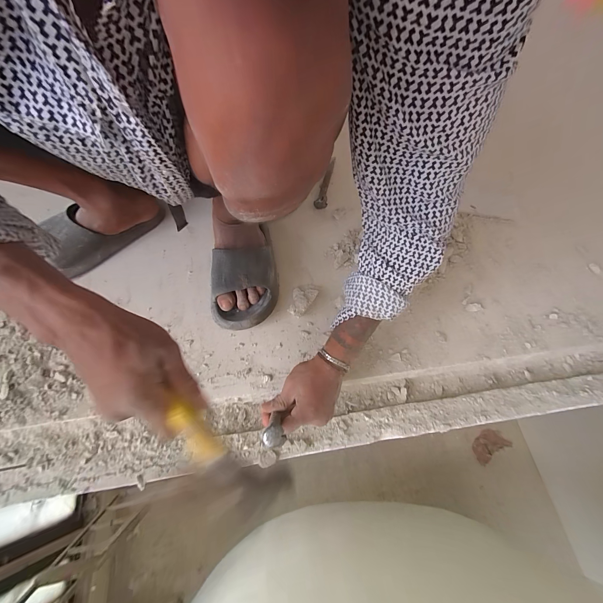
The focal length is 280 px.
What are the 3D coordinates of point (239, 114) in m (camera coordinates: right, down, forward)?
(-0.031, -0.092, 0.139)

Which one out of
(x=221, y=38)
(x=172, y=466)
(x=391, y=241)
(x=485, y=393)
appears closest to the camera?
(x=221, y=38)

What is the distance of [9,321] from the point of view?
1.605 ft

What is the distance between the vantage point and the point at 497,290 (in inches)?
22.53

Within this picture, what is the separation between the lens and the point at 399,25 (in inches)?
7.02

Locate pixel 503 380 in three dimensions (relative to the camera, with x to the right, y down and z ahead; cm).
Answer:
(39.9, 15.6, 55.3)

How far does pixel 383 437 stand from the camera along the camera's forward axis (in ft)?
1.579

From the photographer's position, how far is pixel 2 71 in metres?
0.181

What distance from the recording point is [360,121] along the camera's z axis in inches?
9.35

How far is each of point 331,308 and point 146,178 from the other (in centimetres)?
36.1

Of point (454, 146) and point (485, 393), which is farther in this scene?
point (485, 393)

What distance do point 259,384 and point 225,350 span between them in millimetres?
86

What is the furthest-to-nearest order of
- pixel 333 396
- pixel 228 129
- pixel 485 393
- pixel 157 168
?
1. pixel 485 393
2. pixel 333 396
3. pixel 157 168
4. pixel 228 129

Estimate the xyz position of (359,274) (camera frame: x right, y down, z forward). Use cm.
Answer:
(7.9, -3.7, 38.0)

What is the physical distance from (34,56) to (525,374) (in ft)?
2.569

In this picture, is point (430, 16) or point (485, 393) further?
point (485, 393)

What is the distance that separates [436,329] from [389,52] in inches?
17.43

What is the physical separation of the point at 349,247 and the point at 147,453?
1.691ft

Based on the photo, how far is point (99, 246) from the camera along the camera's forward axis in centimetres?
53.5

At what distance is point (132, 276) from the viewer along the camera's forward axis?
20.89 inches

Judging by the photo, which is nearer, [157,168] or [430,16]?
[430,16]

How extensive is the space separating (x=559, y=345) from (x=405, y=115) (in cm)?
55.6

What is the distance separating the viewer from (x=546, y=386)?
52.8 cm
